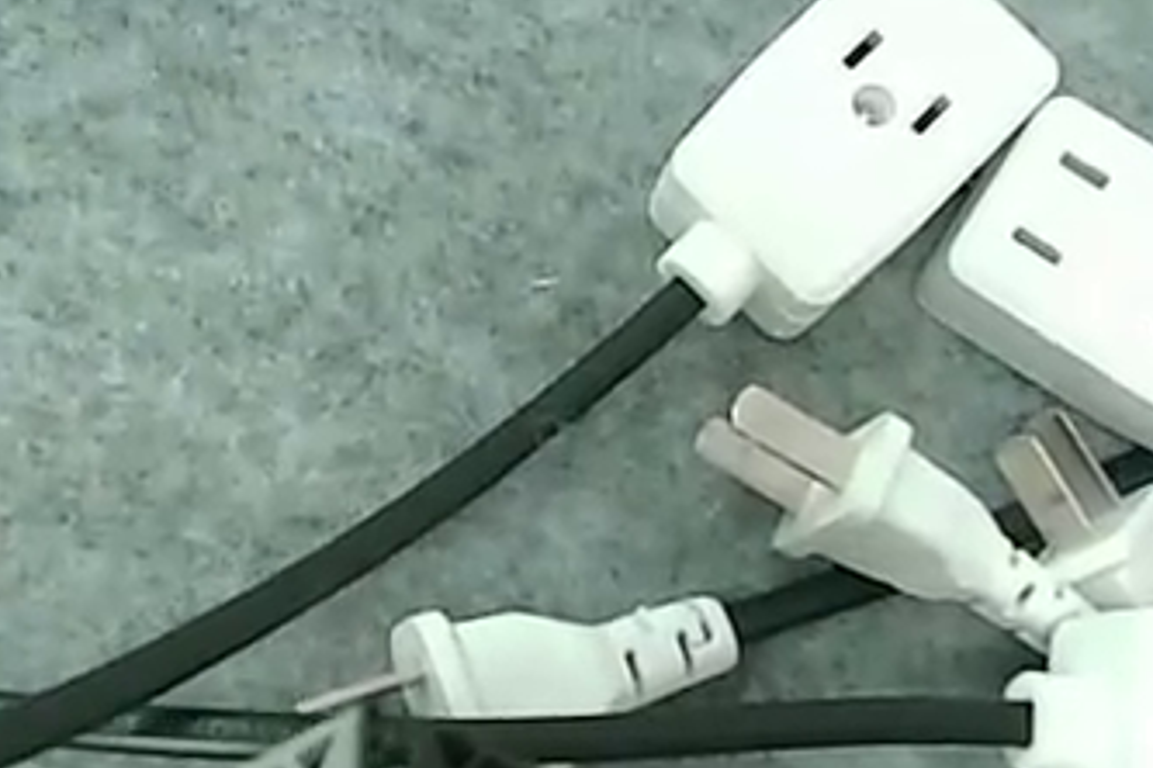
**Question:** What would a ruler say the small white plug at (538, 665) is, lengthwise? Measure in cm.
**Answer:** 4.1 cm

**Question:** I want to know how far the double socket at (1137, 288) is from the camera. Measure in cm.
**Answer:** 20.2 cm

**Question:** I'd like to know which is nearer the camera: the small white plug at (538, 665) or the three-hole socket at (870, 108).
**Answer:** The small white plug

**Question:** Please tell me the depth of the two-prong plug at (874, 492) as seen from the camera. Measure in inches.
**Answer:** 7.1 in

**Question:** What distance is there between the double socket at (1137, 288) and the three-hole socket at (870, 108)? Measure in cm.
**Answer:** 4.2 cm

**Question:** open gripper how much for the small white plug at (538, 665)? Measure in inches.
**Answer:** 0.4 in

